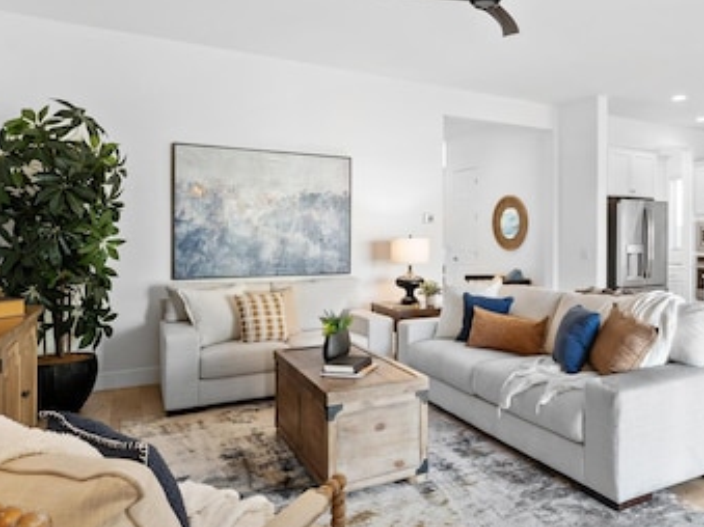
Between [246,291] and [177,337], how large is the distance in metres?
0.68

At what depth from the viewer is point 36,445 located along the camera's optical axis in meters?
1.00

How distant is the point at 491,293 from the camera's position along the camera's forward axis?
14.1 ft

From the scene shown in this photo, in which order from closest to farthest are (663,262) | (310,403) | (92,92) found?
(310,403)
(92,92)
(663,262)

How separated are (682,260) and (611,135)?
223cm

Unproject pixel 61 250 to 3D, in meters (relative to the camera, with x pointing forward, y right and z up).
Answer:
(3.99, -1.75, 0.10)

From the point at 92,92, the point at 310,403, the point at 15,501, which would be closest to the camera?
the point at 15,501

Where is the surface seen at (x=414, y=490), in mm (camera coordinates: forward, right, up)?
(2849, 322, -1093)

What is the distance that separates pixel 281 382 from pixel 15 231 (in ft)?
6.38

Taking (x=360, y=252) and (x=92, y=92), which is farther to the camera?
(x=360, y=252)

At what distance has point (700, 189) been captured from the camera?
752 centimetres

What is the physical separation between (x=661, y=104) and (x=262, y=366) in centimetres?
532

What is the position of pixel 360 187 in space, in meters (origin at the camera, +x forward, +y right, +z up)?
(5.65, 0.12, 0.74)

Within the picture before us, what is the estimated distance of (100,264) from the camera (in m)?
4.14

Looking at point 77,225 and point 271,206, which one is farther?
point 271,206

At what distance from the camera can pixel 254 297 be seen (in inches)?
180

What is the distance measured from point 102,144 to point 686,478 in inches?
170

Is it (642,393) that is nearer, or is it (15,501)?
(15,501)

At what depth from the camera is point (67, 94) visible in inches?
186

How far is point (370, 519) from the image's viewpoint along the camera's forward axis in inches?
103

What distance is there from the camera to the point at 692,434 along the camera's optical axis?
8.64 ft

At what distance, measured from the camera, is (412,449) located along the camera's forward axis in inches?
116

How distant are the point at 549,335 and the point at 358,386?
4.79 ft
